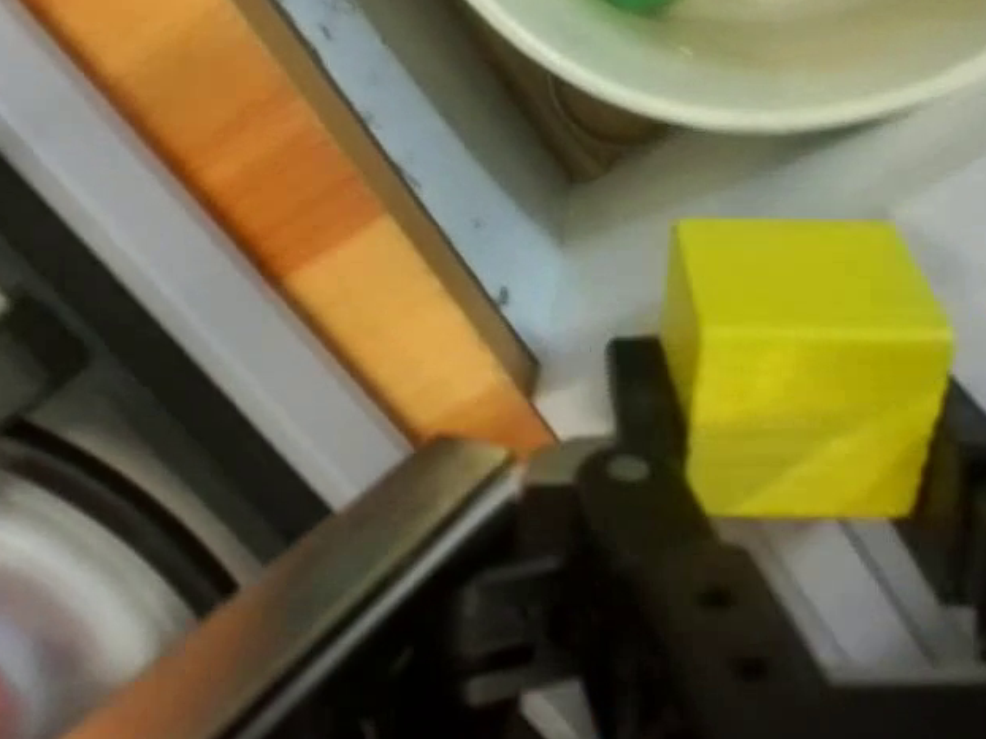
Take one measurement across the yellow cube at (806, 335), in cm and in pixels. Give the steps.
Actual size ~ 3.9 cm
Edge pixels: (805, 519), (808, 219)
Size in pixels = sqrt((808 - 805)**2 + (519 - 219)**2) = 300 px
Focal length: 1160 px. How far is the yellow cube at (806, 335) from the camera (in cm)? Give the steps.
Distance from the camera = focal length * actual size / size in pixels = 1160 * 3.9 / 300 = 15.1 cm
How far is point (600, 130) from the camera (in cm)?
24.3
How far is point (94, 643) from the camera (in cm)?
16.8
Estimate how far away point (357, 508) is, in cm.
11.8
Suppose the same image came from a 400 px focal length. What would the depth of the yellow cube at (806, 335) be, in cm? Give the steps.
Distance from the camera = focal length * actual size / size in pixels = 400 * 3.9 / 300 = 5.2 cm
